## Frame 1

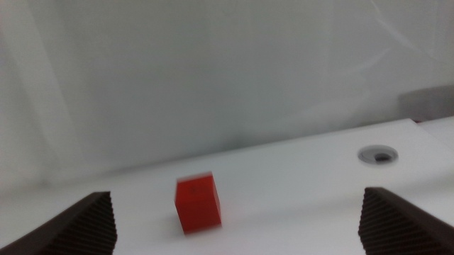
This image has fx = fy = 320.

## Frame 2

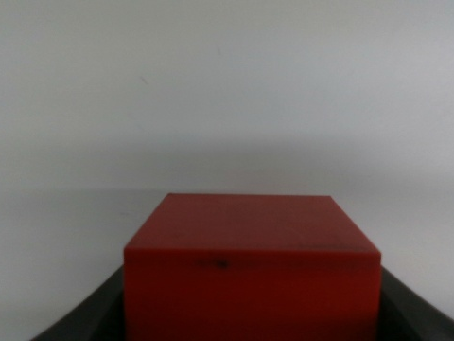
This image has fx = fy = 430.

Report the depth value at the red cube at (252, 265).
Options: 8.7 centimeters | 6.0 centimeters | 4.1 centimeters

8.7 centimeters

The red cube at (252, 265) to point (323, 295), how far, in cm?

1.6 centimeters

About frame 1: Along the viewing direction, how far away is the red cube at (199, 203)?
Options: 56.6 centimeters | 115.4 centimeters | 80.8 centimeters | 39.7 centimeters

39.7 centimeters

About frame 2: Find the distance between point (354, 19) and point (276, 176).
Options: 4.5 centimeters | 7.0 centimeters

7.0 centimeters

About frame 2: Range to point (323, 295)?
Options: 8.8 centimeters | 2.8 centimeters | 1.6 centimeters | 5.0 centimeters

8.8 centimeters

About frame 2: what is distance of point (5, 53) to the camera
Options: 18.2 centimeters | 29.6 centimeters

18.2 centimeters

